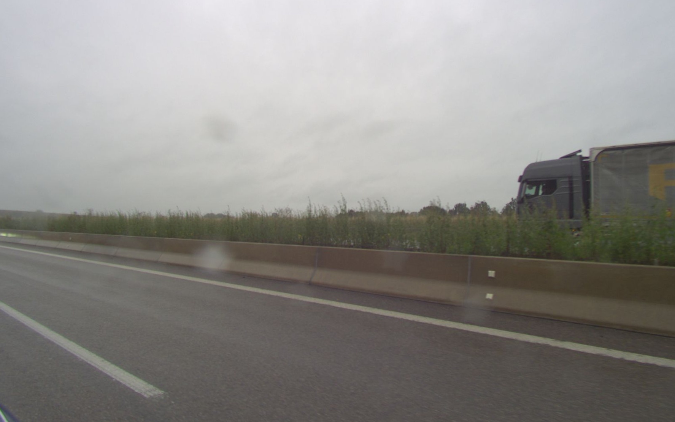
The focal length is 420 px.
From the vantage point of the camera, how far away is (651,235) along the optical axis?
19.5 feet

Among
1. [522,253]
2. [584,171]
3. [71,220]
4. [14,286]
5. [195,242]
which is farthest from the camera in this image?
[71,220]

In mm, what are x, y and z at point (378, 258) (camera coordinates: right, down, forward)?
(791, 899, 8152)

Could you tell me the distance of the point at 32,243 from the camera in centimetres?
2362

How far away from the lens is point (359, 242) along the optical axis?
9645 millimetres

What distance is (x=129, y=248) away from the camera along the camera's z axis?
15434 mm

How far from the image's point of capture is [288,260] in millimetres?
9802

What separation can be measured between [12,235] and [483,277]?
30369mm

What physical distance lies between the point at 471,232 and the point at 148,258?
35.8ft

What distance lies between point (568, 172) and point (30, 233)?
1103 inches

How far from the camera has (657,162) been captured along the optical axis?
47.1 feet

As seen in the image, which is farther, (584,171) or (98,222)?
(98,222)

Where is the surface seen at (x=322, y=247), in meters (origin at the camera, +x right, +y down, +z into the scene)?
(-0.35, 0.85, 10.22)

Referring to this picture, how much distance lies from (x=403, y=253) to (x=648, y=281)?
4.32 m

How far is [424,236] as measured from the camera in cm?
861

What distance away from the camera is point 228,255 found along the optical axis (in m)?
11.4

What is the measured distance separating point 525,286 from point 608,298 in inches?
42.8

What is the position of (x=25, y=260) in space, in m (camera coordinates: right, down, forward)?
(-11.91, 1.82, 16.06)

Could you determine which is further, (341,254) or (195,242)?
(195,242)

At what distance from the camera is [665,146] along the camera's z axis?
1423 cm

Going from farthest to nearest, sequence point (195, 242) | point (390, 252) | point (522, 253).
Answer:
point (195, 242)
point (390, 252)
point (522, 253)

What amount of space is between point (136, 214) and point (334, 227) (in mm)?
10811

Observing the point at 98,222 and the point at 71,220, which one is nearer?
the point at 98,222
